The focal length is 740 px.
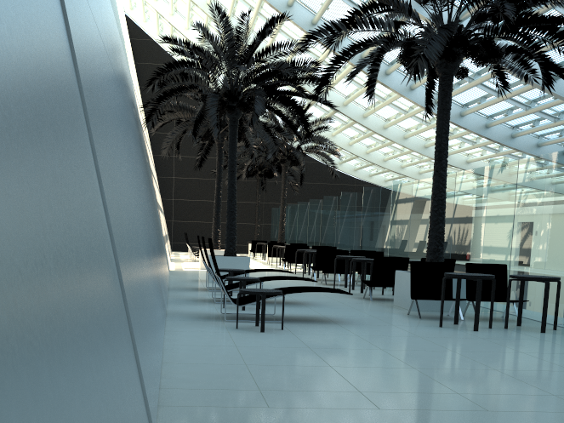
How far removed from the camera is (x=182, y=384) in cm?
590

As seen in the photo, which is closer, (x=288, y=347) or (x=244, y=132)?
(x=288, y=347)

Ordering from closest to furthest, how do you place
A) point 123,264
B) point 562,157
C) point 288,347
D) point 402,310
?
point 123,264
point 288,347
point 562,157
point 402,310

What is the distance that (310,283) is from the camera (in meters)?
19.1

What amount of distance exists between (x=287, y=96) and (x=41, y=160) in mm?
16595

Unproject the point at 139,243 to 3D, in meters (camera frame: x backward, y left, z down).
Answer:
(-7.12, 1.38, 0.31)

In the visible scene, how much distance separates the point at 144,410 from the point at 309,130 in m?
14.9

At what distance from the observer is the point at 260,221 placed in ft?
143

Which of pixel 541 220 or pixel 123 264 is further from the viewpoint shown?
pixel 541 220

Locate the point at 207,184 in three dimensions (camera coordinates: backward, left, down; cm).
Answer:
(-4335, 433, -152)

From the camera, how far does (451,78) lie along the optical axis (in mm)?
13676

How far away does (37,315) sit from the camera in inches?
70.1

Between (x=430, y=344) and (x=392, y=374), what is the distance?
2224 millimetres

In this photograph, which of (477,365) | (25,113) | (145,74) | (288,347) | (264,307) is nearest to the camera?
(25,113)

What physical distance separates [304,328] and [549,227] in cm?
458

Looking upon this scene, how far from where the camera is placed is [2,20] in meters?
2.23

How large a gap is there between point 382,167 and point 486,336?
2865 cm

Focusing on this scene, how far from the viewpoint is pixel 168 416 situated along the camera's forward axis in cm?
482

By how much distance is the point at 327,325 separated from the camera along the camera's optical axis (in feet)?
33.9

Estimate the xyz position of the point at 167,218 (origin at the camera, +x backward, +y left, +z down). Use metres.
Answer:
(-42.96, 6.63, 0.40)

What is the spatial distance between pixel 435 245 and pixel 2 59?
12003mm

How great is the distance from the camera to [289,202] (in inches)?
1733
